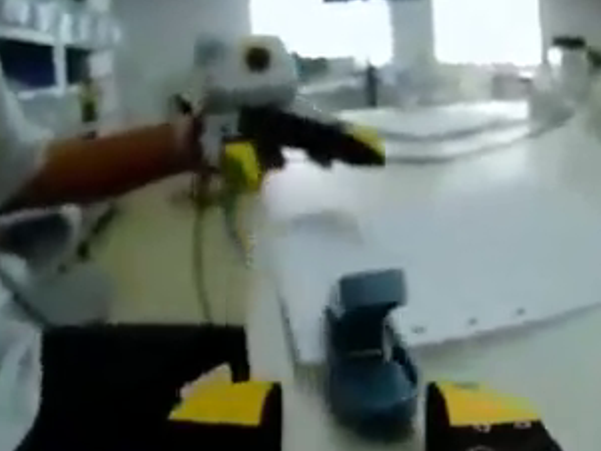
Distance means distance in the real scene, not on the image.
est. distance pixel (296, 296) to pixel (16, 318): 355 mm
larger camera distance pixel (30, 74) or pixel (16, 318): pixel (30, 74)
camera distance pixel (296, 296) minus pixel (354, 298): 108 mm
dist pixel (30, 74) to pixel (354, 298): 2346 mm
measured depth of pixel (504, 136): 625 mm
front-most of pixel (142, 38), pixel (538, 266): pixel (538, 266)
